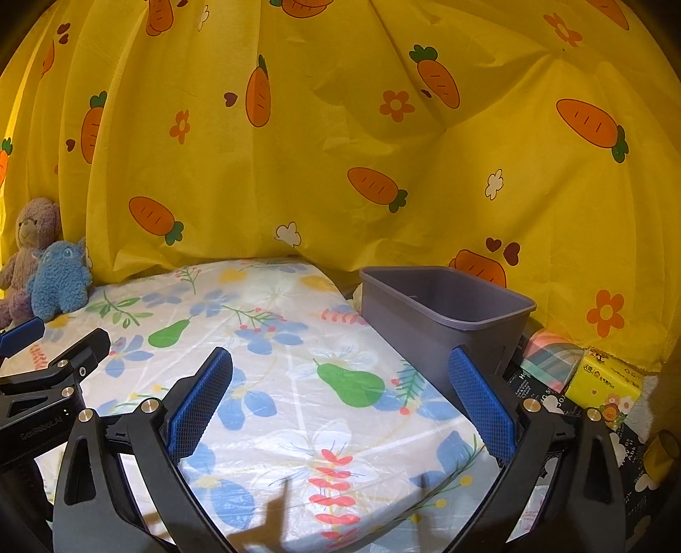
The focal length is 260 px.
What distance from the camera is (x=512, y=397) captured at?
0.067m

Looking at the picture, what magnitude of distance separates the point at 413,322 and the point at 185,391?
0.269 meters

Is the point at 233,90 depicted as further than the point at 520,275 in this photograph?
No

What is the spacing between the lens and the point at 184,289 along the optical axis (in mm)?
480

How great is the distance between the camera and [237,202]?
49.8 cm

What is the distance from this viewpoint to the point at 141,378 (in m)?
0.244

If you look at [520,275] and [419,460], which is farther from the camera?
[520,275]

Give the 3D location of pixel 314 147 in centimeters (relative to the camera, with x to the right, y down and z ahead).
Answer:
(-5.8, -30.9, 56.6)

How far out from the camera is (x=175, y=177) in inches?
19.22

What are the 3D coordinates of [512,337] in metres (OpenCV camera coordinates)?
(0.252, 0.085, 0.313)

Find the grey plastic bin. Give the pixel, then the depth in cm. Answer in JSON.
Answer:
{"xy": [443, 317], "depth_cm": 25.3}

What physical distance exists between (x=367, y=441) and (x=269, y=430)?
0.303 feet

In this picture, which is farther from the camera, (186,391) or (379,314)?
(379,314)

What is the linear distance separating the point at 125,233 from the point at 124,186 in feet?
0.363

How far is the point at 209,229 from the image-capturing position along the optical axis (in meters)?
0.535

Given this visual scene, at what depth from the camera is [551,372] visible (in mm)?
322

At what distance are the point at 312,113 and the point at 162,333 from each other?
56.2 centimetres

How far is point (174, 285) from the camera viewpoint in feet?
1.591
